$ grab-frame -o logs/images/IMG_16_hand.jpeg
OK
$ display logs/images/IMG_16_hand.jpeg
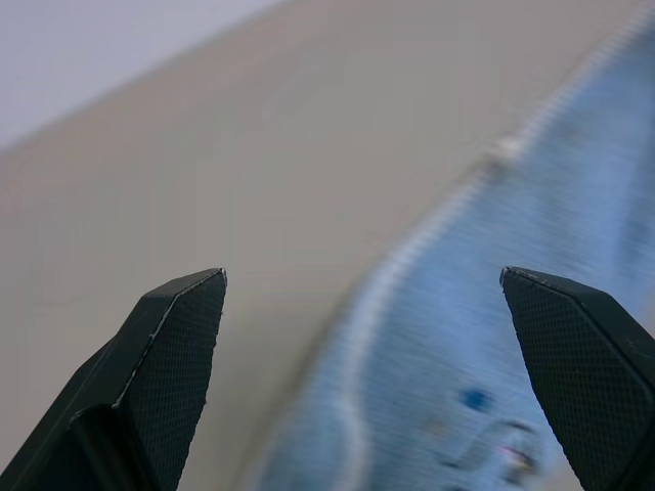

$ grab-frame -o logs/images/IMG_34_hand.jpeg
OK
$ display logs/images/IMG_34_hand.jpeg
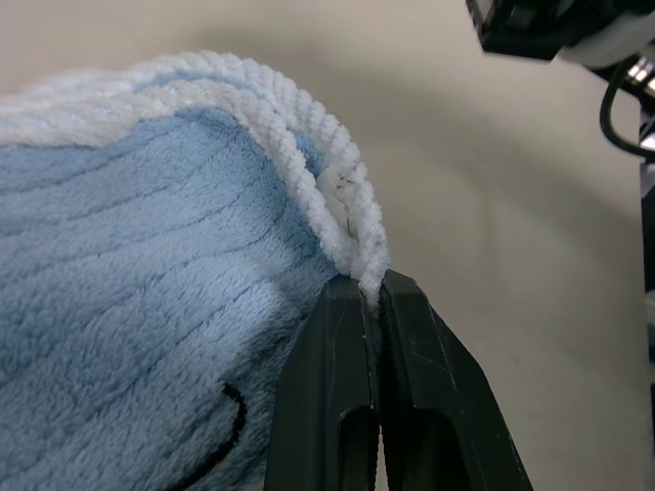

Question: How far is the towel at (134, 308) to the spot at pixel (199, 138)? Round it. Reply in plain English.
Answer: Around 5 cm.

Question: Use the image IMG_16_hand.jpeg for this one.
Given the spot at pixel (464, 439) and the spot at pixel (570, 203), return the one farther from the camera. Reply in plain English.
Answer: My answer is the spot at pixel (570, 203).

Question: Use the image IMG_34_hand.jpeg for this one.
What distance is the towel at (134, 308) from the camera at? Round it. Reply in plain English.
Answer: Estimated at 8 cm.

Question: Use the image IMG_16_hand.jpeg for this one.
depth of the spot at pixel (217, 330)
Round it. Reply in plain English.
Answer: The depth is 10 cm.

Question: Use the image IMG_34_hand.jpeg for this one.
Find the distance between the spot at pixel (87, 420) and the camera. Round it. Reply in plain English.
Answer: It's roughly 7 cm from the lens.

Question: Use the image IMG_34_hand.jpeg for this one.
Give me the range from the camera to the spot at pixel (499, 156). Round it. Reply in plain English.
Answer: Looks like 25 cm.

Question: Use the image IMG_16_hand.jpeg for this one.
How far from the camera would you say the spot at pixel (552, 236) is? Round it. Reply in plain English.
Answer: Roughly 19 cm from the viewpoint.

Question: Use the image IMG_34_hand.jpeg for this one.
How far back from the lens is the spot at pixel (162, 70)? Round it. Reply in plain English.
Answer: It's 11 cm away.

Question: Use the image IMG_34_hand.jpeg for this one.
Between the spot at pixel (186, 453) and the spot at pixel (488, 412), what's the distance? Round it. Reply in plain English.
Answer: Roughly 5 cm.

